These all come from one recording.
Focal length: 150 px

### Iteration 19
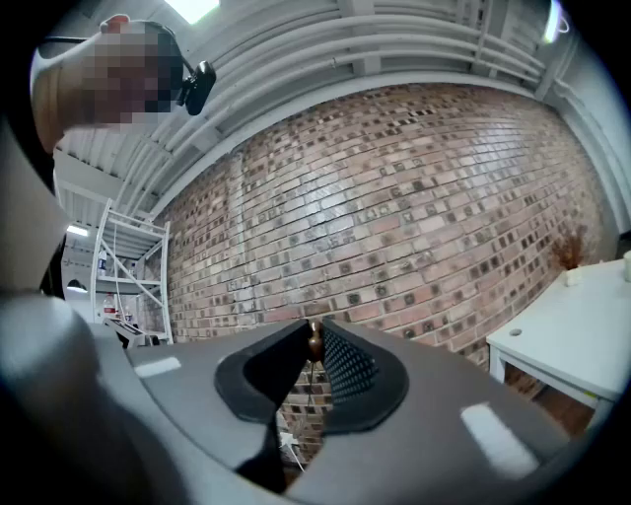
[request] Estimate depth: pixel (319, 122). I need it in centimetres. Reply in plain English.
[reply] It's about 78.7 centimeters away.
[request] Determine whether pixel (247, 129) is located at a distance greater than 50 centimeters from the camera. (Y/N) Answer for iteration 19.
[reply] Y
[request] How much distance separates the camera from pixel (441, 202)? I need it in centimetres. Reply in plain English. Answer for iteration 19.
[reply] 51.0 centimeters.

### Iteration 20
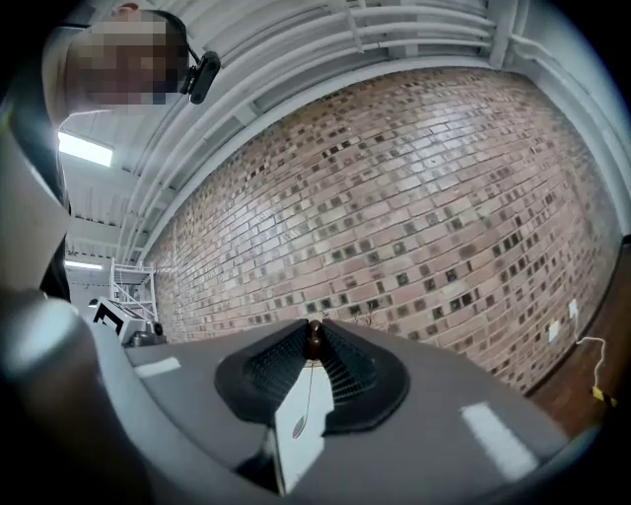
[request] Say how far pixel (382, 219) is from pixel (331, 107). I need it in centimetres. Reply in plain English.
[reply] I'd say 87.0 centimeters.
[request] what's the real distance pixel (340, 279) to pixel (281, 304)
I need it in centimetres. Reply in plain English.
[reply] That's roughly 32.0 centimeters.
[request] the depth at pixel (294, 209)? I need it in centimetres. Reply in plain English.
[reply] 75.1 centimeters from the camera.
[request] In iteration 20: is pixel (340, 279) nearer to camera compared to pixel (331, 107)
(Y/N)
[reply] Y

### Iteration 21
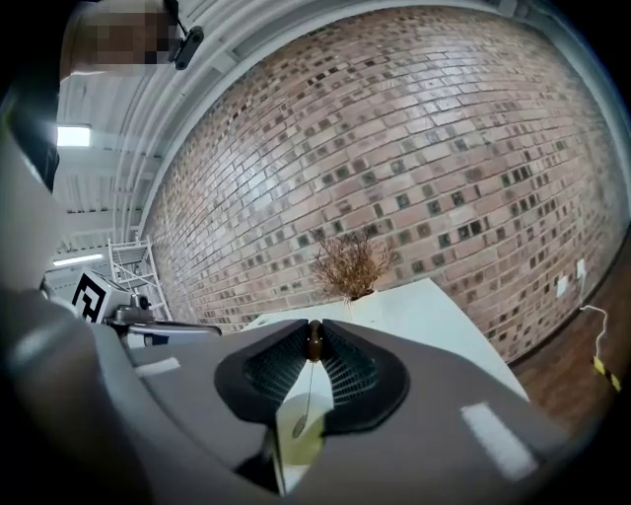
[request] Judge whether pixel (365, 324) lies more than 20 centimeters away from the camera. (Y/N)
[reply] Y
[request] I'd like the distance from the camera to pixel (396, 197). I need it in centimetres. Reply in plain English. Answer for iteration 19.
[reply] It's about 57.1 centimeters away.
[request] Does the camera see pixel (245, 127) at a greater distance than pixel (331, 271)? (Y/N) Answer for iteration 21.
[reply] Y
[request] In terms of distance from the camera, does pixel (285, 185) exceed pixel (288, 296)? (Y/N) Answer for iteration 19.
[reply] Y
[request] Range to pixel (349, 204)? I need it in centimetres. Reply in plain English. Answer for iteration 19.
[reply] Somewhere near 62.4 centimeters.
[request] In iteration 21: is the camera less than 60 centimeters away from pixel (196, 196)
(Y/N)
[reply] N
